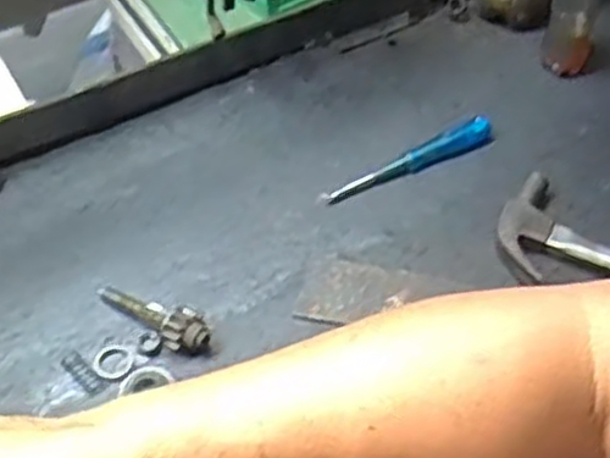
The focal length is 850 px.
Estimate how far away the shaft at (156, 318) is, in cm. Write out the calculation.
Edges: (101, 299), (210, 327)
True size across the line of sight ≈ 10.4 cm
Apparent size = √((210 - 101)² + (327 - 299)²) = 113 px
Distance = focal length × true size / apparent size = 850 × 10.4 / 113 = 78.2 cm
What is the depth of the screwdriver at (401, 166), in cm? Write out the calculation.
Edges: (326, 205), (491, 123)
True size across the line of sight ≈ 19.6 cm
Apparent size = √((491 - 326)² + (205 - 123)²) = 184 px
Distance = focal length × true size / apparent size = 850 × 19.6 / 184 = 90.5 cm
